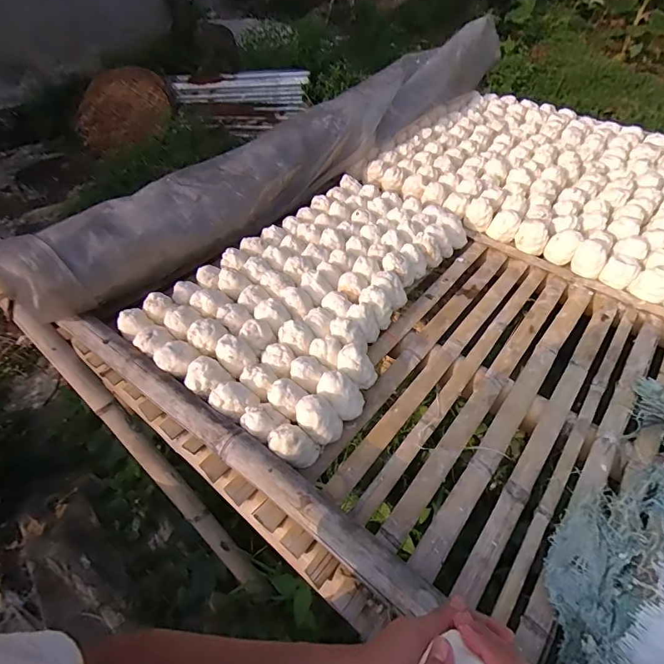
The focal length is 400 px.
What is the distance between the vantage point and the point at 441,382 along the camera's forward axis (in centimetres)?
85.0

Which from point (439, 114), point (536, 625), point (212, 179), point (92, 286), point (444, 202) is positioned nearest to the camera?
point (536, 625)

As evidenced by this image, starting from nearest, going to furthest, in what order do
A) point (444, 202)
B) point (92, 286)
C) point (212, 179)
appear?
point (92, 286) < point (212, 179) < point (444, 202)

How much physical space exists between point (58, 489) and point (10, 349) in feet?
2.250

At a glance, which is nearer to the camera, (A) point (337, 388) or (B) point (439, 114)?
(A) point (337, 388)

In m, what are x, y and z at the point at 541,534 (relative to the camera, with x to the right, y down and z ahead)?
(0.341, 0.330, 0.658)

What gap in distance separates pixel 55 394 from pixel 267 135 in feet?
4.136

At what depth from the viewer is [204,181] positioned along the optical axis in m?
1.022

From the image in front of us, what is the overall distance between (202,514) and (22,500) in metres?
0.674

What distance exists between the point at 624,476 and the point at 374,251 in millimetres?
694

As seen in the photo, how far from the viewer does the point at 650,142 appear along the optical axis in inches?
56.46

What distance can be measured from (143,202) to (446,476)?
85.4cm

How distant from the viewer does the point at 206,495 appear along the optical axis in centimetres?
118.3

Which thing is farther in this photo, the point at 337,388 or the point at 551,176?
the point at 551,176

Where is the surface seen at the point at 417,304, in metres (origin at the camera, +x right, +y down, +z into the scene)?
(0.216, -0.069, 1.012)

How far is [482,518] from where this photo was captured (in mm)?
676

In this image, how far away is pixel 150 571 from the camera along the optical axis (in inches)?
47.56

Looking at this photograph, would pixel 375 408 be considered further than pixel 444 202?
No

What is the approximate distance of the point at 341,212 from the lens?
3.683 ft

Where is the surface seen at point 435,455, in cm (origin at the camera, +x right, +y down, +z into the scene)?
(18.8, 22.4, 72.9)

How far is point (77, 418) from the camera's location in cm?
127.9

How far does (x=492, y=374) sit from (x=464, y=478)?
25.3 centimetres

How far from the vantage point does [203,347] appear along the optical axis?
2.617 ft
